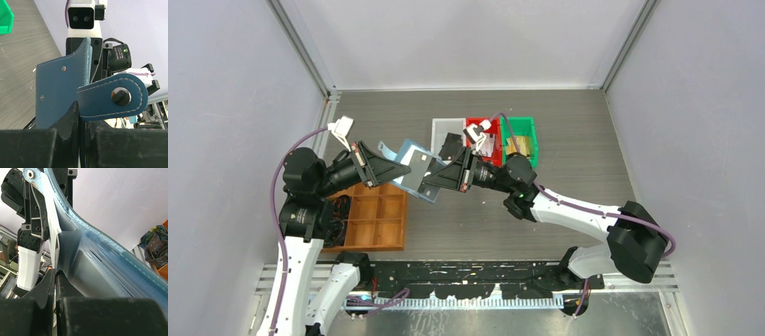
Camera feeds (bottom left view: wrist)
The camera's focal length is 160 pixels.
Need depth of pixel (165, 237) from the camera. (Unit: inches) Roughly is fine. about 20 inches
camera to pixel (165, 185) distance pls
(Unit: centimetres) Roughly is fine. about 59 centimetres
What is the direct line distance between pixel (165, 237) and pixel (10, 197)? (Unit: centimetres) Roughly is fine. about 44 centimetres
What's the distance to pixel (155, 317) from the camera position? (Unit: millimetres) about 34 millimetres
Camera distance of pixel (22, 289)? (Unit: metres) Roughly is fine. about 0.46 metres
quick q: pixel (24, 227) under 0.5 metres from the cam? yes
